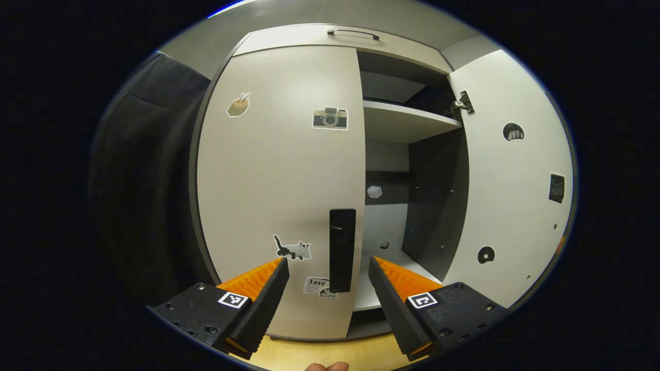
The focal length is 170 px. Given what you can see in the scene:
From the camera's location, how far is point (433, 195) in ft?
1.249

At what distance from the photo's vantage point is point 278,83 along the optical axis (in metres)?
0.189

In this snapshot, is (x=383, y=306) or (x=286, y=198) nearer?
(x=383, y=306)

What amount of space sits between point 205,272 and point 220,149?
244 mm

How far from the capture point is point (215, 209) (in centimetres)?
19.3

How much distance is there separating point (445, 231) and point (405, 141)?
327 mm

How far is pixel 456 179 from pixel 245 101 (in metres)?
0.433

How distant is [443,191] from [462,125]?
187mm

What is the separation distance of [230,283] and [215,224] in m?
0.151

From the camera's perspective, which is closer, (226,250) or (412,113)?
(226,250)

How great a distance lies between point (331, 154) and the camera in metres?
0.202

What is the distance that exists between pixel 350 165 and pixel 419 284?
166 mm

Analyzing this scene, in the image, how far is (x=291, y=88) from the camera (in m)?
0.191

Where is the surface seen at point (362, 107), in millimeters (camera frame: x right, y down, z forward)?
(45, -127, 201)

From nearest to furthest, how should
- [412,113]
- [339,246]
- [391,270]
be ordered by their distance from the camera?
[391,270], [339,246], [412,113]

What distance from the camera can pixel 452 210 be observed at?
0.982 ft

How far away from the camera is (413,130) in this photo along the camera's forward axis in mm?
339

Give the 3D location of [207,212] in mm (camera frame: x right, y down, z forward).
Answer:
(-179, 40, 192)

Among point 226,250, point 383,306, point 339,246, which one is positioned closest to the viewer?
point 383,306

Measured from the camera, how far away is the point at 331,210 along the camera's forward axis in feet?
0.568

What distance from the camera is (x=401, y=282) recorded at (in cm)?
9.1

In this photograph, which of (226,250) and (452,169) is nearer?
(226,250)

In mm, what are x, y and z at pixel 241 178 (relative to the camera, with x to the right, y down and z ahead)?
(-116, -14, 194)
